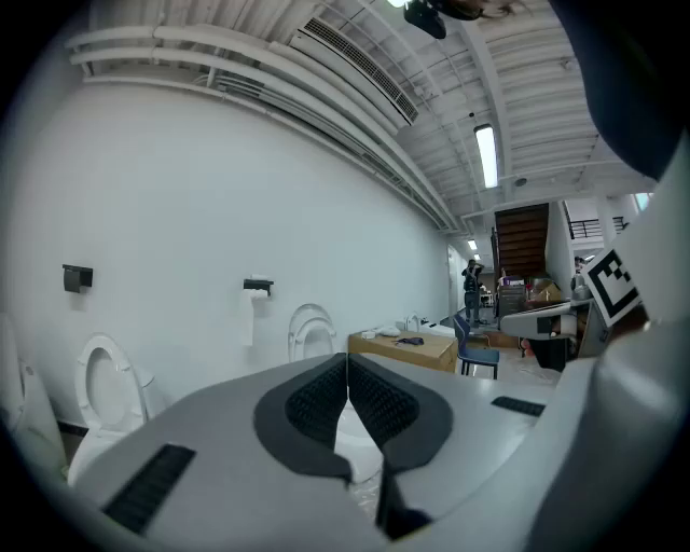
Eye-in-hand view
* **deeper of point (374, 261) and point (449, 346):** point (374, 261)
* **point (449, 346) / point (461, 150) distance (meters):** 2.44
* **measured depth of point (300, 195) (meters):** 1.21
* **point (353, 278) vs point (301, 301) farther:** point (353, 278)
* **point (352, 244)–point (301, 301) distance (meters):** 0.74
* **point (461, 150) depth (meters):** 1.59
